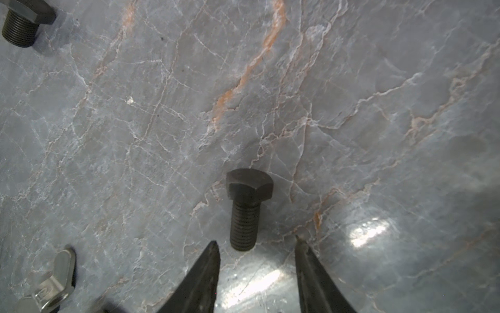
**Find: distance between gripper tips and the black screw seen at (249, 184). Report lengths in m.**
Approx. 0.036 m

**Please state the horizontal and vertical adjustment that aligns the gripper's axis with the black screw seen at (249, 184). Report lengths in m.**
0.002 m to the left, 0.035 m up

